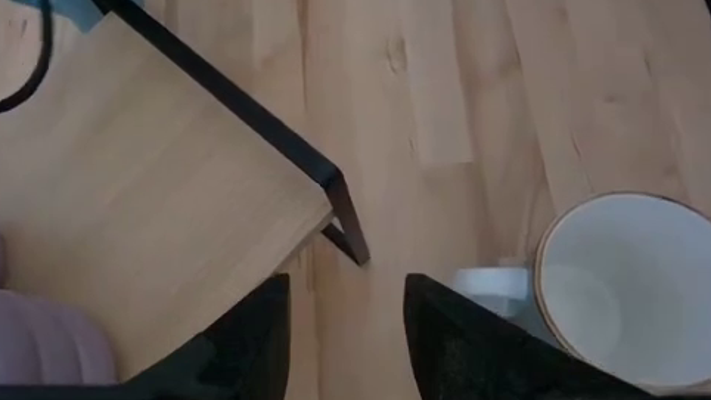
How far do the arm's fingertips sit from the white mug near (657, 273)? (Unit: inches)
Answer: 8.2 inches
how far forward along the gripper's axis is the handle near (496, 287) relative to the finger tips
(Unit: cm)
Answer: 12.7 centimeters
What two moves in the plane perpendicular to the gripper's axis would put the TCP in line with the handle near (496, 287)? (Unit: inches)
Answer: right: 3.4 inches, then down: 2.6 inches
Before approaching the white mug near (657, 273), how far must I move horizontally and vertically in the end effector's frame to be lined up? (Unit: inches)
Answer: right: 6.4 inches, then down: 2.1 inches
